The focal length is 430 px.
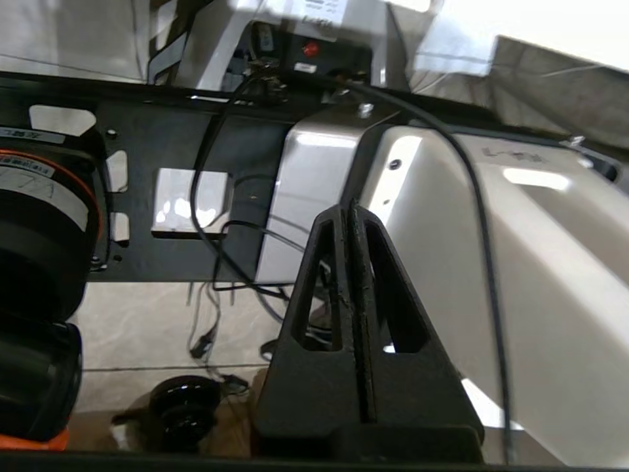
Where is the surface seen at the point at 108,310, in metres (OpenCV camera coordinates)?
(-0.711, 0.257, 1.468)

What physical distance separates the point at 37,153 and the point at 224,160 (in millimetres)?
107

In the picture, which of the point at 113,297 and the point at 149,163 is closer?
the point at 149,163

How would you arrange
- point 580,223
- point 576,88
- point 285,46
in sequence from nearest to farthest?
point 580,223 → point 285,46 → point 576,88

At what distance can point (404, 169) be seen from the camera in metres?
0.328

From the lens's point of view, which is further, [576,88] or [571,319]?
[576,88]

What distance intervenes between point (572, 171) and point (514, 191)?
0.321 feet

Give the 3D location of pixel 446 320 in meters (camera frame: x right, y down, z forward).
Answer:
(0.088, 0.056, 0.286)

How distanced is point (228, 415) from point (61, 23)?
5.365 feet

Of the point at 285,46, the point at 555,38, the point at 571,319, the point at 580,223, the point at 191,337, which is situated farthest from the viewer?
the point at 191,337

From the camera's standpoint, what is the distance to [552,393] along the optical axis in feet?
0.689

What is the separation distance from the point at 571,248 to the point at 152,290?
1.409 metres

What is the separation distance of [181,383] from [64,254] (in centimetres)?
169.6

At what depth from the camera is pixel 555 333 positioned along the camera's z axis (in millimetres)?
208

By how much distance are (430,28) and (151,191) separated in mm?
201

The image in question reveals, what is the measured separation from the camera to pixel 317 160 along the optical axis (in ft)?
0.976

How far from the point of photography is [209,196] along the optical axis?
0.305 m

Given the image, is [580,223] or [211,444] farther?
[211,444]

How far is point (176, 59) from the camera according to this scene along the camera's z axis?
807mm

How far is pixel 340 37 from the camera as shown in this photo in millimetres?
845

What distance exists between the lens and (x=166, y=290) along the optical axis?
4.808ft

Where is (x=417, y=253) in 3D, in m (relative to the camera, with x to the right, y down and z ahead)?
(0.076, 0.013, 0.315)

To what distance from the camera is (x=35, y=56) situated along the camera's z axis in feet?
3.153
